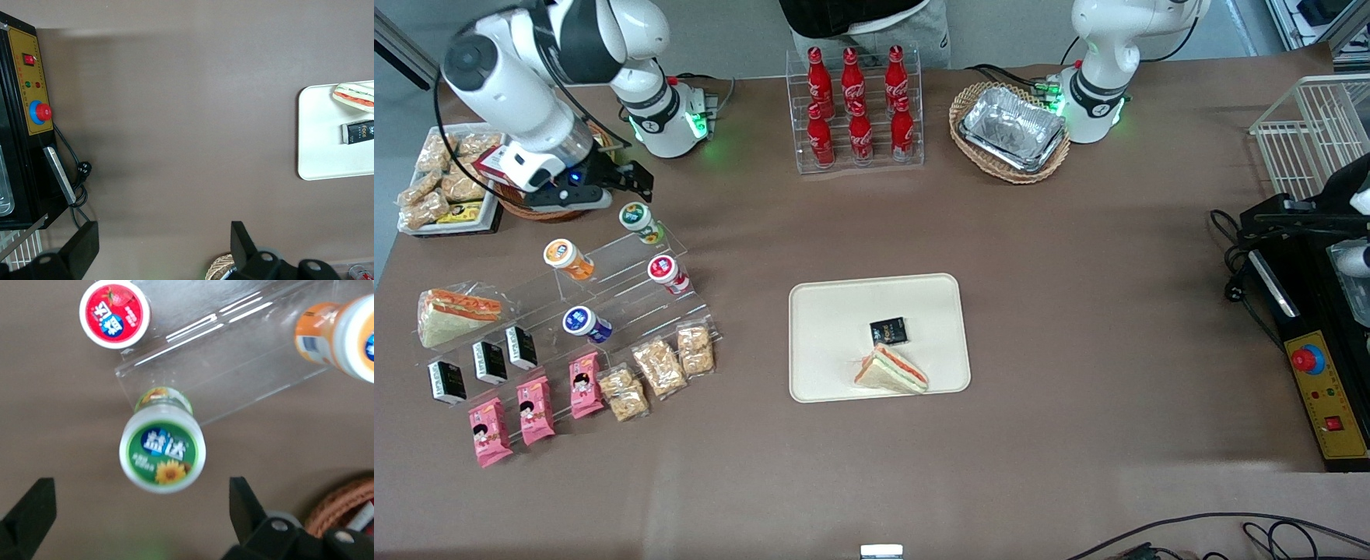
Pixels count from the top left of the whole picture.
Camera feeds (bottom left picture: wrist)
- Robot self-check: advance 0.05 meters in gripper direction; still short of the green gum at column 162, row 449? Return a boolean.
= false
